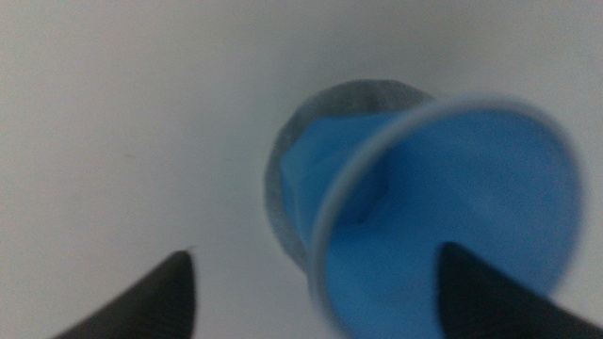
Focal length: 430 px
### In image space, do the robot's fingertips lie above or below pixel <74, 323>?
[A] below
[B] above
B

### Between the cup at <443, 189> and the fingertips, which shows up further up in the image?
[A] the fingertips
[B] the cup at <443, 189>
B

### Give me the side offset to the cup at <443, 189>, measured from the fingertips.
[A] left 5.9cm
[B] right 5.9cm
B

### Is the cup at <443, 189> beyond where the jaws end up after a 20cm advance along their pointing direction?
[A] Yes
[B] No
B

